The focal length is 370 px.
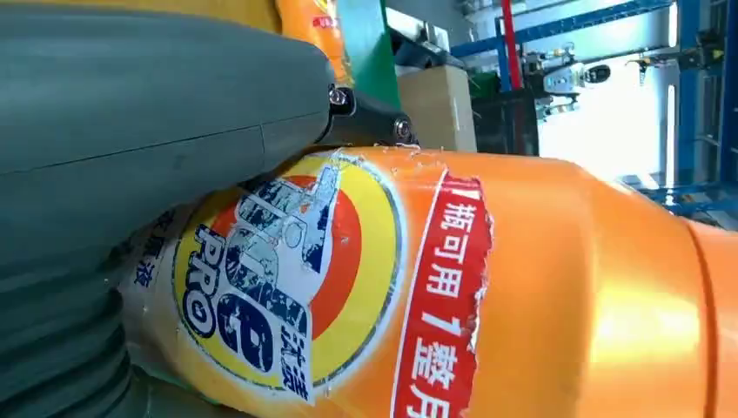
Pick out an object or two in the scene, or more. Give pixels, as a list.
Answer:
- bottle [522, 297]

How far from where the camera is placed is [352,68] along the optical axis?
61.5 cm
